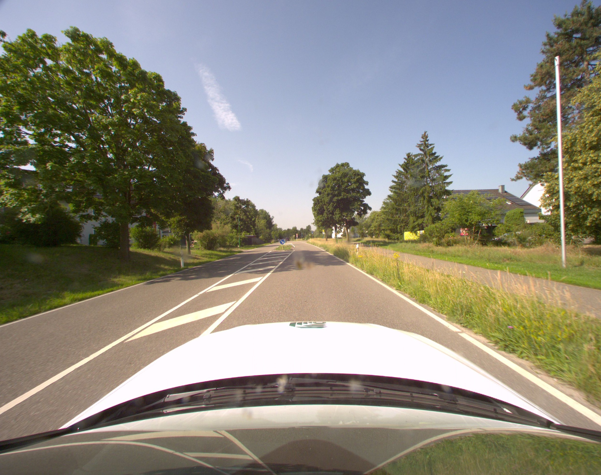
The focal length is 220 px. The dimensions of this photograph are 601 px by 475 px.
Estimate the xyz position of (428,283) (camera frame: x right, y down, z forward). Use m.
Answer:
(3.31, 1.24, 5.99)

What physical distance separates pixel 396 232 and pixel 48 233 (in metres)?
41.2

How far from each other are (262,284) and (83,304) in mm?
4804

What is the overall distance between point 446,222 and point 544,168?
706 cm

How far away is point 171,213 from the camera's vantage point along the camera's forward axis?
548 inches

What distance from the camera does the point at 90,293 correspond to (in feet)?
24.0

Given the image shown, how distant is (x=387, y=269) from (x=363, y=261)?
3076mm

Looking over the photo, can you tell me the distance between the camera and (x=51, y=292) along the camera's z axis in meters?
7.38

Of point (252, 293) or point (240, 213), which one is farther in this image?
point (240, 213)

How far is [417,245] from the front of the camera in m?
21.0

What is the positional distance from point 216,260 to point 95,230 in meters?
7.38

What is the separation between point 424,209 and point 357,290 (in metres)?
33.5

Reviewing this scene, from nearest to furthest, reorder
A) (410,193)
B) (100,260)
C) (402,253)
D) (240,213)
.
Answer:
1. (100,260)
2. (402,253)
3. (410,193)
4. (240,213)

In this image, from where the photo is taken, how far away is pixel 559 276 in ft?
22.3

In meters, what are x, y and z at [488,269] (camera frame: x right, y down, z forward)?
(7.16, 1.30, 8.77)

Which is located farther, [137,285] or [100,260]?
[100,260]

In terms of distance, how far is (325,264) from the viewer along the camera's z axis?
12.9 metres

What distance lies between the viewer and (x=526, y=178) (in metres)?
17.3

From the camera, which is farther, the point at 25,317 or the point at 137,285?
the point at 137,285

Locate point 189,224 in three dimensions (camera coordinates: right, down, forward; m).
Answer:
(-9.64, -0.93, 18.79)

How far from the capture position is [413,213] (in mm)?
35384

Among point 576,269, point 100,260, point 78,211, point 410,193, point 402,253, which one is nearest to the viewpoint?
point 576,269

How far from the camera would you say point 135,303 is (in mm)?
5977
